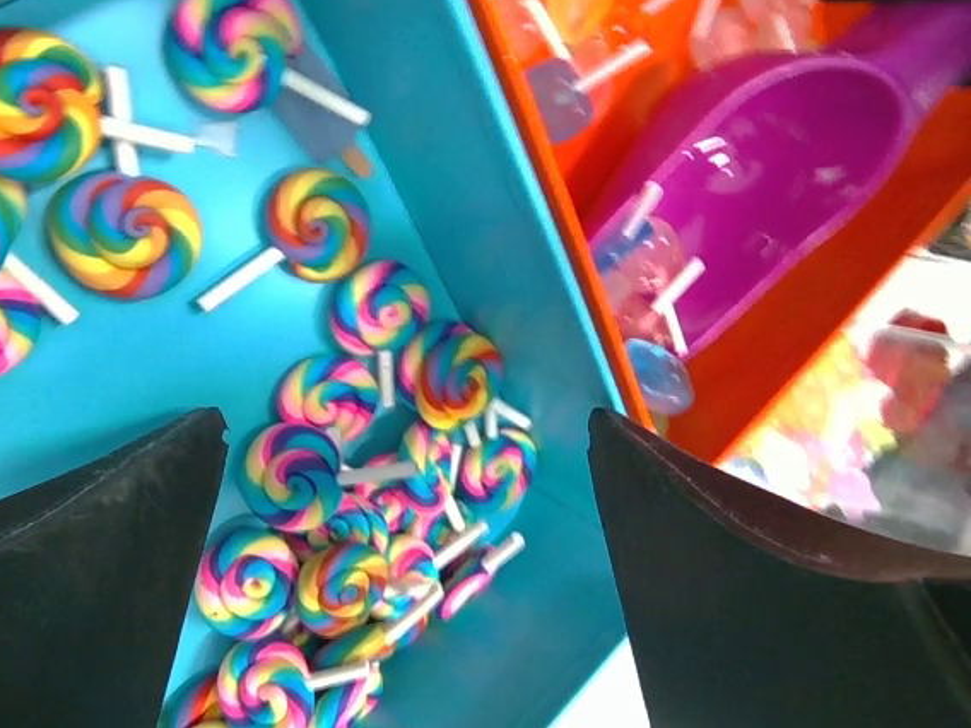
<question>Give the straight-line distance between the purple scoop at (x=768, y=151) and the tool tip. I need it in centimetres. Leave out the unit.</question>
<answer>12.7</answer>
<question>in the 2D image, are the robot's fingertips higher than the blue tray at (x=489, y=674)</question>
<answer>Yes.</answer>
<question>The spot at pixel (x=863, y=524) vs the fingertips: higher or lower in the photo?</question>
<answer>Lower.</answer>
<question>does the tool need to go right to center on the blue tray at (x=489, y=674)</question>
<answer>Yes.</answer>
